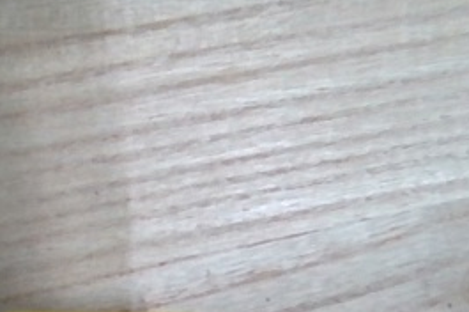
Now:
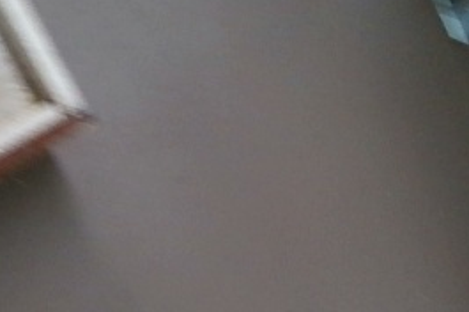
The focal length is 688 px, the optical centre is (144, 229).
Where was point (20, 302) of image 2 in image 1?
out of view
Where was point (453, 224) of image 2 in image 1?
out of view
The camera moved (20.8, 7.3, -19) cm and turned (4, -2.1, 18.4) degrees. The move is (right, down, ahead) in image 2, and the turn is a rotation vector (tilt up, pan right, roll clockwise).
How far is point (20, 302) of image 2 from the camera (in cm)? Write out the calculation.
Match in image 1: out of view, so can't triangulate
Depth ≈ 51.8 cm
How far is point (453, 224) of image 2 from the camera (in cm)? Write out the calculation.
Match in image 1: out of view, so can't triangulate
Depth ≈ 56.9 cm
